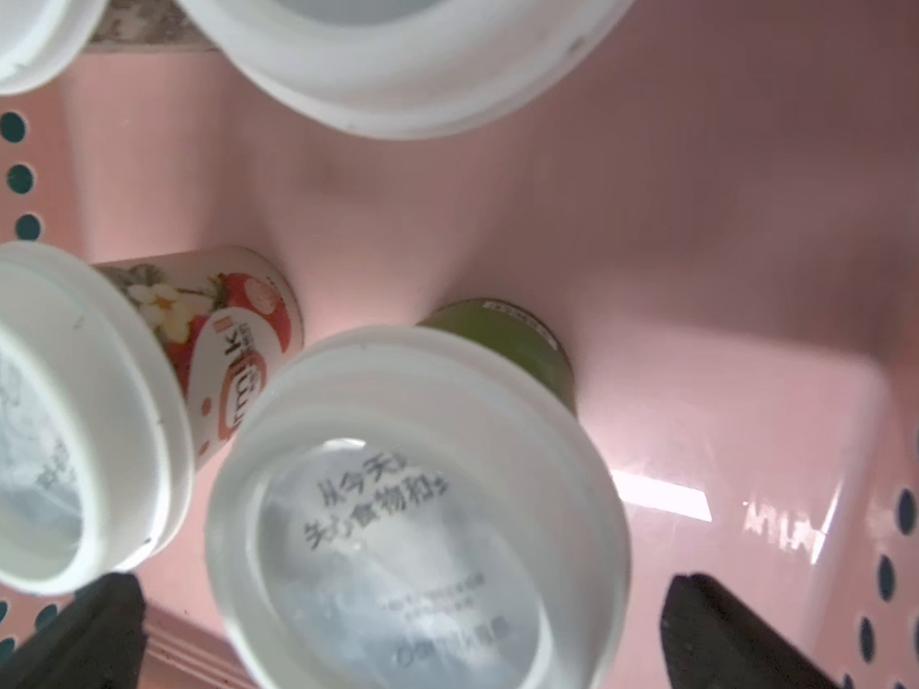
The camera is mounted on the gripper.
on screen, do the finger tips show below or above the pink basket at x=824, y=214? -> Below
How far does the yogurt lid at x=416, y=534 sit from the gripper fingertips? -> Approx. 0.018 metres
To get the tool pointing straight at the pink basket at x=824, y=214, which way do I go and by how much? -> Right: 0.089 metres and up: 0.050 metres
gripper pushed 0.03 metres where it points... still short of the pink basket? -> Yes
